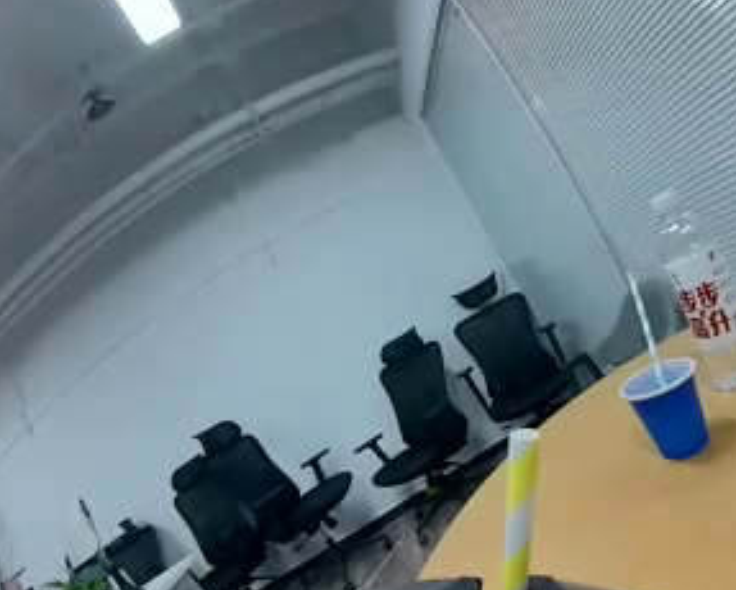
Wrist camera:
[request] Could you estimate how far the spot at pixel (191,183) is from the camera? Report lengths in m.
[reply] In camera coordinates, the spot at pixel (191,183) has a depth of 3.07 meters.
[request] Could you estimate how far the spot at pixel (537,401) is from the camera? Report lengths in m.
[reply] In camera coordinates, the spot at pixel (537,401) has a depth of 1.82 meters.
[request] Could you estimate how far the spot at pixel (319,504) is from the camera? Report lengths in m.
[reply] In camera coordinates, the spot at pixel (319,504) has a depth of 2.09 meters.
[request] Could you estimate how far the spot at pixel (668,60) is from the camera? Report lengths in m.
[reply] In camera coordinates, the spot at pixel (668,60) has a depth of 0.79 meters.
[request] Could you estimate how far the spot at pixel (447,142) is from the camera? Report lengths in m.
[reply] In camera coordinates, the spot at pixel (447,142) has a depth of 2.50 meters.
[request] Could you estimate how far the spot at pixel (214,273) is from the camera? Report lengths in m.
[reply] In camera coordinates, the spot at pixel (214,273) has a depth of 2.93 meters.
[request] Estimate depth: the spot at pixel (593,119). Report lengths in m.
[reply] In camera coordinates, the spot at pixel (593,119) has a depth of 1.17 meters.
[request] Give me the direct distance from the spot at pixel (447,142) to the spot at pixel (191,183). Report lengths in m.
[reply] Going straight from the spot at pixel (447,142) to the spot at pixel (191,183) covers 1.90 meters.
